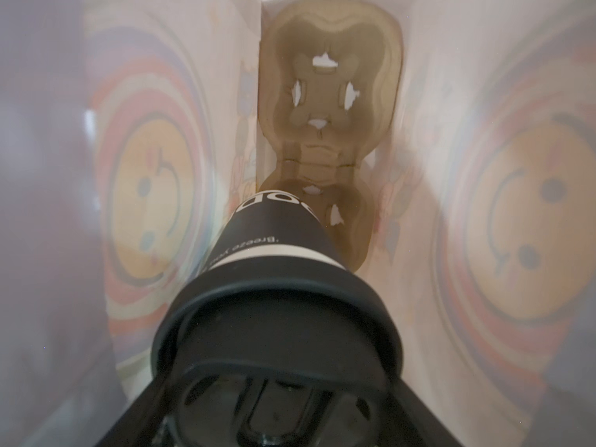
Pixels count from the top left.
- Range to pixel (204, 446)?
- About 7.1 centimeters.
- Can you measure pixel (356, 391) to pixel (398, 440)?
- About 1.4 centimeters.
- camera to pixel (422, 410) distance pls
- About 6.8 centimeters.
